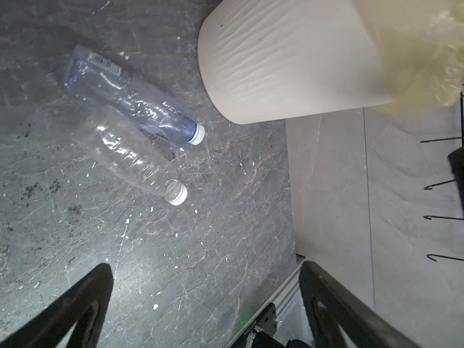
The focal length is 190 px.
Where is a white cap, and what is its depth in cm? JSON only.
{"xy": [183, 195], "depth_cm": 28.8}
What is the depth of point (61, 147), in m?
0.218
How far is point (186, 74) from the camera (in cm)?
34.0
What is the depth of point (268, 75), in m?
0.275
